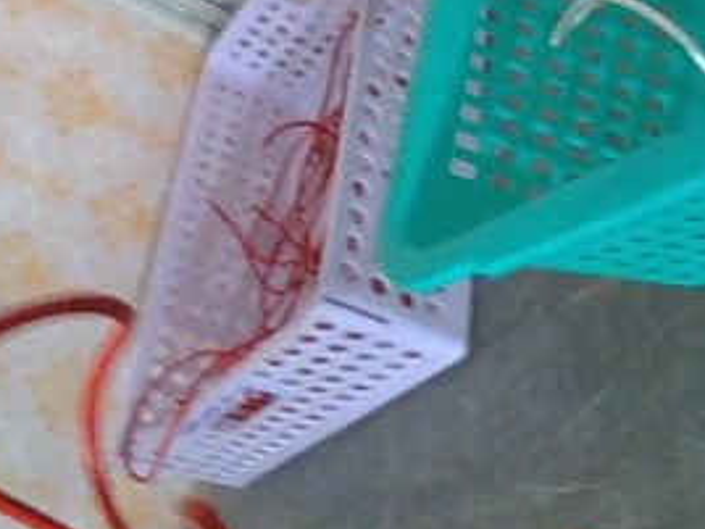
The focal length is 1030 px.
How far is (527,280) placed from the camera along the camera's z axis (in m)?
0.441

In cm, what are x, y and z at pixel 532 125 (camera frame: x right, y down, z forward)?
(6.2, -4.8, 35.3)

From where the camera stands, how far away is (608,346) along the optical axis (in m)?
0.378

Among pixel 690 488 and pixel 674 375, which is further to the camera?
pixel 674 375

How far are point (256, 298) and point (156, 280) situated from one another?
2.63 inches

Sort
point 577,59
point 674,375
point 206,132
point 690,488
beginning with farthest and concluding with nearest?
point 206,132 → point 577,59 → point 674,375 → point 690,488

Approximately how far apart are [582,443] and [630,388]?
0.028m

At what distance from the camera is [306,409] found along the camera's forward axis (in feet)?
1.681

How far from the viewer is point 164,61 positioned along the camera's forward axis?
840 mm

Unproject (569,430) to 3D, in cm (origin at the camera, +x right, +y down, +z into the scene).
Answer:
(8.1, 6.2, 37.9)

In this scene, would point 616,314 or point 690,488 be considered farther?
point 616,314

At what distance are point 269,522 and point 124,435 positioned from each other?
0.099 m

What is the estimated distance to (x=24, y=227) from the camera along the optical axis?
755 millimetres

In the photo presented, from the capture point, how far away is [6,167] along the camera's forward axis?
0.759m

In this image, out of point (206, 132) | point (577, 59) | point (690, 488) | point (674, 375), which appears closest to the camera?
point (690, 488)

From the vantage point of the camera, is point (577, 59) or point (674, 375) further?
point (577, 59)

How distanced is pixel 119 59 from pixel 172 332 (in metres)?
0.274

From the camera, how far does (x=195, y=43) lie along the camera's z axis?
858 mm

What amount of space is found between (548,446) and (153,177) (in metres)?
0.502

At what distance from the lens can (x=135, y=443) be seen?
0.604 metres

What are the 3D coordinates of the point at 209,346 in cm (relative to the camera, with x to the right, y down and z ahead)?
(-9.1, 5.2, 65.8)

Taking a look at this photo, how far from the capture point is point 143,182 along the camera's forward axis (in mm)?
808

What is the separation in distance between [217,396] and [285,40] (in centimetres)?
34.1
